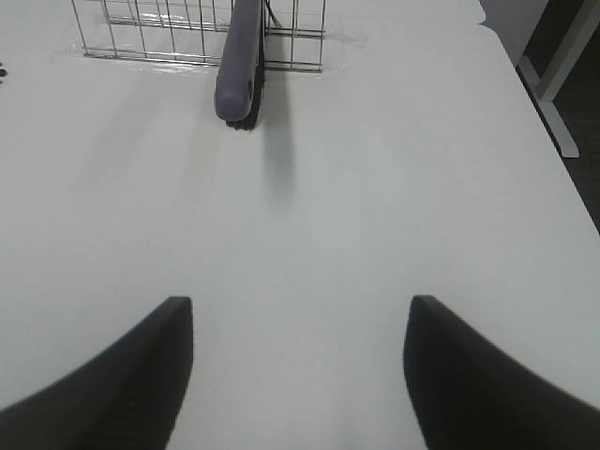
the spot at pixel 198,34 observed depth: 642 mm
the spot at pixel 46,21 observed depth: 634 mm
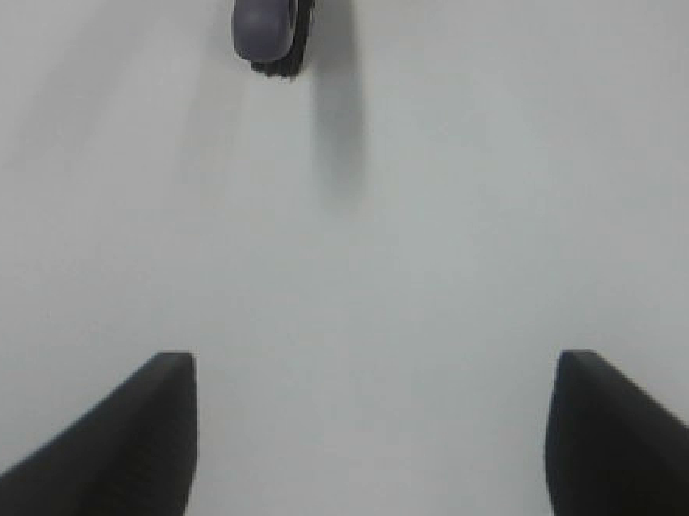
the spot at pixel 509,381 observed depth: 387 mm
the spot at pixel 8,6 observed depth: 551 mm
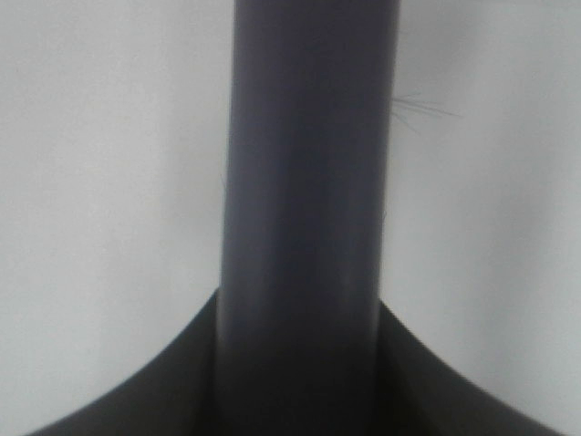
the spot at pixel 562,95 observed depth: 204 mm
the spot at pixel 116,280 observed depth: 201 mm
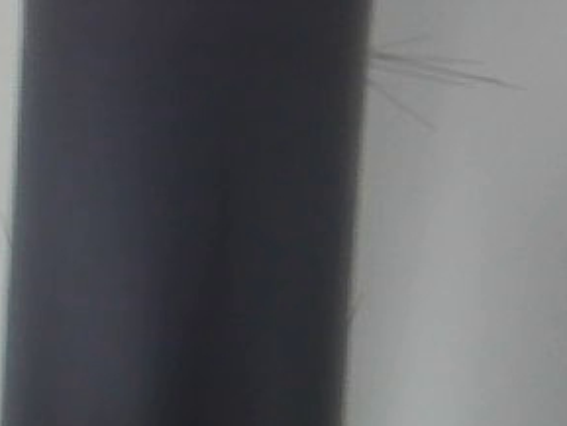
the spot at pixel 495,116 observed depth: 287 mm
the spot at pixel 403,140 observed depth: 283 mm
